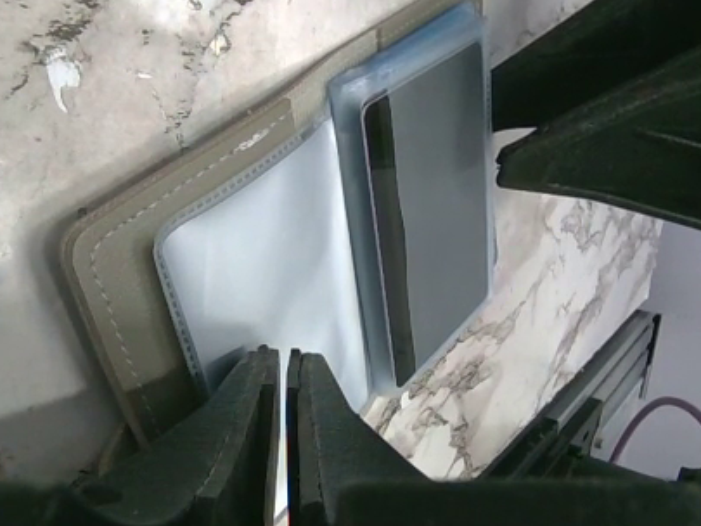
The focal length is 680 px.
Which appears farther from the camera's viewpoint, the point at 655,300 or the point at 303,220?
the point at 655,300

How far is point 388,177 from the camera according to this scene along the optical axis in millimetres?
169

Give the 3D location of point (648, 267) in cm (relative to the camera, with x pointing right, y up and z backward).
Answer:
(26.7, -0.4, -62.3)

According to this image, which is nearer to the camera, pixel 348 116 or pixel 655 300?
pixel 348 116

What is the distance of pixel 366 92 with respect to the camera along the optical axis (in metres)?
0.16

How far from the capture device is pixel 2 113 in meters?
0.10

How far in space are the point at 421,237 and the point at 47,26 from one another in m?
0.11

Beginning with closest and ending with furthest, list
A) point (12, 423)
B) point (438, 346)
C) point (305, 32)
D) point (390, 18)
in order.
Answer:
point (12, 423) → point (305, 32) → point (390, 18) → point (438, 346)

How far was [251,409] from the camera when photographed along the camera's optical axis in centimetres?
10.9

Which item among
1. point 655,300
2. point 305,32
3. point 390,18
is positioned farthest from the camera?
point 655,300

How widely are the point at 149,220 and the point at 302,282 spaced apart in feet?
0.16

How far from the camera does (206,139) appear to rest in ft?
0.43

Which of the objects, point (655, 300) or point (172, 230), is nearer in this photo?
point (172, 230)

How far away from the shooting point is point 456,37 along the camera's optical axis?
18.5 cm

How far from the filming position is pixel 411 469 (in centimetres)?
8.3

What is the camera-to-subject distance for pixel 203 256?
128 mm

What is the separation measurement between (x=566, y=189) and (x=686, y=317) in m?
0.56

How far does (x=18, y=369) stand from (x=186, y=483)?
0.04m

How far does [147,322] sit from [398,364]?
0.09 meters

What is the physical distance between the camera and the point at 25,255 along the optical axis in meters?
0.10

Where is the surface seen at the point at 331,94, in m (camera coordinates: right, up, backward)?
(-0.005, 0.038, -0.156)

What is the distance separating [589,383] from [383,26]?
1.328ft

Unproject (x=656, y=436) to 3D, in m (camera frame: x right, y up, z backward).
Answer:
(0.316, -0.180, -0.711)
